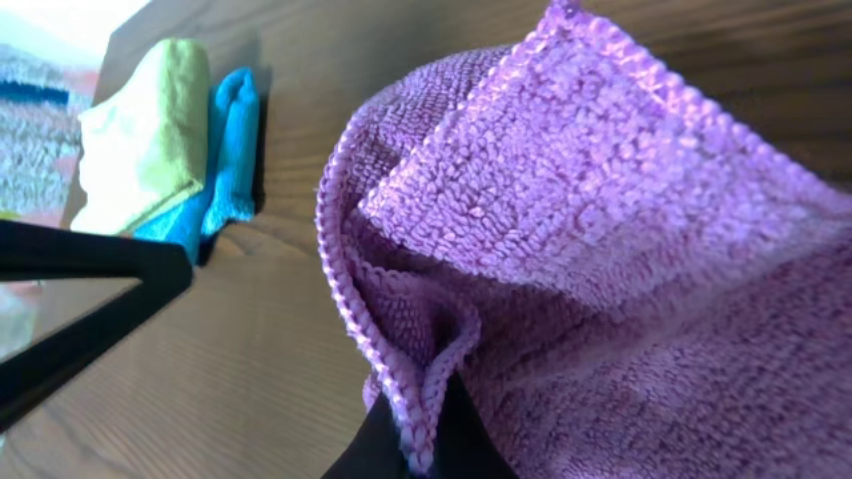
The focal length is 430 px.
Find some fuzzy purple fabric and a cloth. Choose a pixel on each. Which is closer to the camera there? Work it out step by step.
Fuzzy purple fabric: at (675, 333), depth ≈ 11.1 cm
Cloth: at (143, 164), depth ≈ 30.5 cm
Compare the depths: 11.1 < 30.5
Closer to the camera: fuzzy purple fabric
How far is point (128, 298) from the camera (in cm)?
13.9
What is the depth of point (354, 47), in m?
0.281
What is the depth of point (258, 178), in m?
0.320
